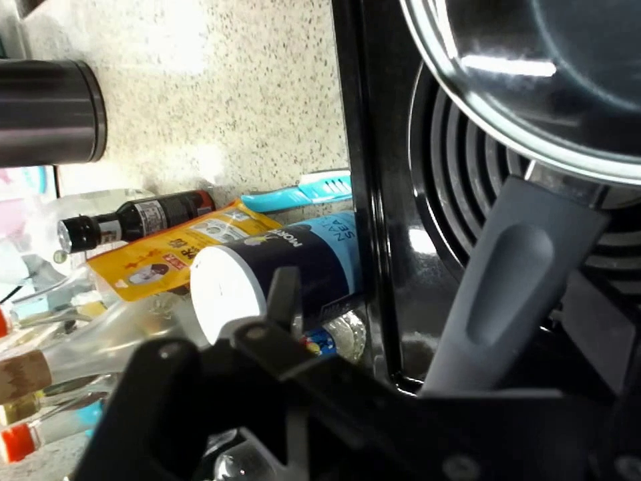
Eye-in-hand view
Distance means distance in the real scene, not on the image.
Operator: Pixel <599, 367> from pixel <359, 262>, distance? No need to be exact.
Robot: 251 mm
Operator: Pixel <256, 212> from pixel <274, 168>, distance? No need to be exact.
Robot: 54 mm
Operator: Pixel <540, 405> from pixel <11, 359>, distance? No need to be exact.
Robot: 395 mm
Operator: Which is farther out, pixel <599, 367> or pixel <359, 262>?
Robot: pixel <359, 262>
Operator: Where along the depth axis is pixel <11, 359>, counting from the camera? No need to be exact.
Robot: 375 mm
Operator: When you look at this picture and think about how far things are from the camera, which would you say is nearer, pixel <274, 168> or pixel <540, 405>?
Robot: pixel <540, 405>
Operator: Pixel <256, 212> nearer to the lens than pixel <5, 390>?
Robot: no
